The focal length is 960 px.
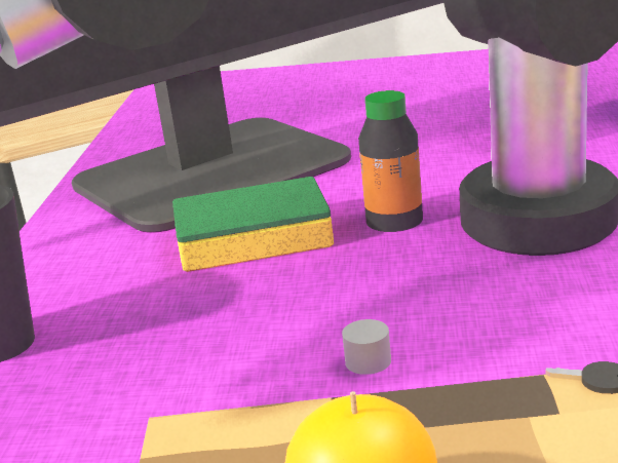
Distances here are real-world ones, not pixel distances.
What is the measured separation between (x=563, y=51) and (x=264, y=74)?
611mm

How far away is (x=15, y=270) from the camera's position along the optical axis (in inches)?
24.00

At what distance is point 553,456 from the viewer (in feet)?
1.56

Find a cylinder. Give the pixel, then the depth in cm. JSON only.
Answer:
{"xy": [367, 346], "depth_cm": 55.4}

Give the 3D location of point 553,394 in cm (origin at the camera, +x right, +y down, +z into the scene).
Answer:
(13.4, 8.9, 52.2)

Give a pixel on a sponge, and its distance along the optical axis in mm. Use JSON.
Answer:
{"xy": [252, 223], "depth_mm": 702}

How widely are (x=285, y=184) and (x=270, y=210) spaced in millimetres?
51

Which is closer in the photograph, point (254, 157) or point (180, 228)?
point (180, 228)

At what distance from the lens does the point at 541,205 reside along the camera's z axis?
664 millimetres

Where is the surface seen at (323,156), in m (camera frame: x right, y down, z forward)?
(0.013, -0.068, 0.869)

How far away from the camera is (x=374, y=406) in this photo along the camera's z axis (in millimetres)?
425

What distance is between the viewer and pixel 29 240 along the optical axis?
0.80 metres

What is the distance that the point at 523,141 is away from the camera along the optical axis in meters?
0.66

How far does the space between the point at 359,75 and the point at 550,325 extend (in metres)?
0.60

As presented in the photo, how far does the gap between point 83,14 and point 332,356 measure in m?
0.25

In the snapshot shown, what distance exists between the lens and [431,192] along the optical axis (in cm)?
79.4

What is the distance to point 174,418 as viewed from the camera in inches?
21.37

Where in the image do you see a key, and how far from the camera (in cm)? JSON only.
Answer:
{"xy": [597, 377], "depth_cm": 52.5}
